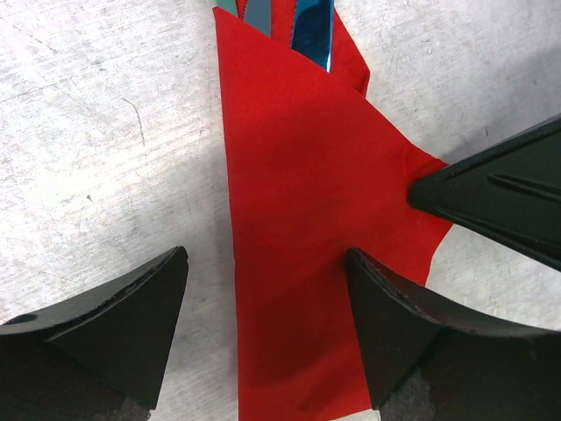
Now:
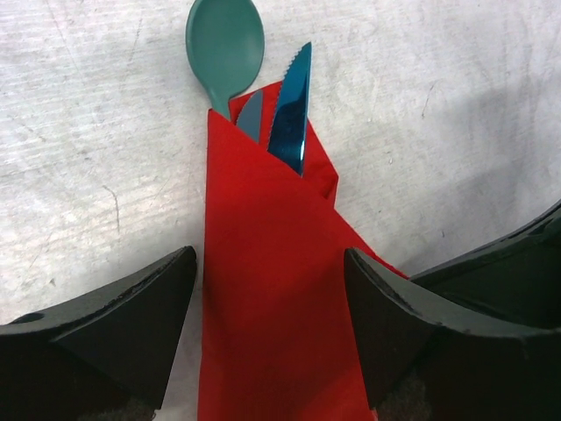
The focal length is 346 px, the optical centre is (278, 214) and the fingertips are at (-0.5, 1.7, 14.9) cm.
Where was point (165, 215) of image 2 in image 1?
[188, 125]
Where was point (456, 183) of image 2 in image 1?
[505, 73]
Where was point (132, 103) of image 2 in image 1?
[140, 3]
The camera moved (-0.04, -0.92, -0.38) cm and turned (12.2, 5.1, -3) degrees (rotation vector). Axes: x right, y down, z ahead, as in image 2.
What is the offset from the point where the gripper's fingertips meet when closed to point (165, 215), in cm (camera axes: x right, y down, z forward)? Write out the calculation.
Same point in image 1: (188, 125)
Lens distortion: small
Corrected for the turn = (188, 125) rotated by (-12.2, -5.1, 3) degrees = (161, 194)
Parallax in y = 194 - 215 = -21 px
Pixels from centre = 194 - 214 = -20 px
Depth = (focal length × move down - pixels from centre × move ahead) / parallax = (346 × (-0.92) - (-20) × (-0.38)) / (-21) = (-318.32 - 7.6) / (-21) = -325.92 / (-21) = 15.5 cm
Right of the camera = (x - centre x) × depth / focal length = (165 - 278) × 15.5 / 346 = -5.1 cm
Down from the camera = (y - centre y) × depth / focal length = (215 - 214) × 15.5 / 346 = 0.0 cm
From the fingertips = (right, down, depth) - fingertips = (-5.1, 0.0, 15.5) - (-0.5, 1.7, 14.9) = (-4.6, -1.7, 0.6) cm
Would closing now pinch that exact spot? no
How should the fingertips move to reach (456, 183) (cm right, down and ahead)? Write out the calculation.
Same point in image 1: (505, 73)
Lens distortion: small, but there's too little parallax to triangulate reliably
Depth by eye ≈ 20.1 cm
Right of the camera = (x - centre x) × depth / focal length = (456 - 278) × 20.1 / 346 = 10.3 cm
Down from the camera = (y - centre y) × depth / focal length = (183 - 214) × 20.1 / 346 = -1.8 cm
From the fingertips = (right, down, depth) - fingertips = (10.3, -1.8, 20.1) - (-0.5, 1.7, 14.9) = (10.8, -3.5, 5.2) cm
Would closing now pinch that exact spot? no
